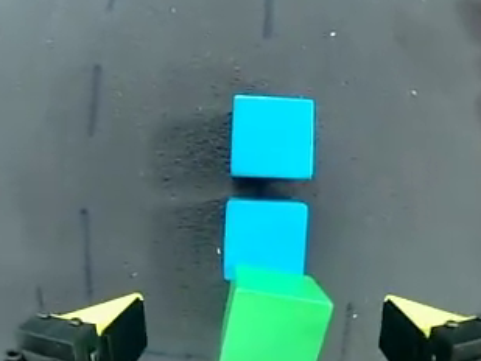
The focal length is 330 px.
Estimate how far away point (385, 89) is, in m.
0.154
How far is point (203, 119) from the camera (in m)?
0.146
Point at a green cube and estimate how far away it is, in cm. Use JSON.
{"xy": [276, 321], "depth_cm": 9.0}
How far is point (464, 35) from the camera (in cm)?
16.0
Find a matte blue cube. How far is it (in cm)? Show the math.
Position in the image: (273, 126)
Edge pixels: (232, 135), (313, 139)
Size in pixels = √((313 − 232)² + (139 − 135)²) = 81 px
Physical size ≈ 3.0 cm
Distance = focal length × physical size ÷ size in pixels = 330 × 3.0 ÷ 81 = 12.2 cm
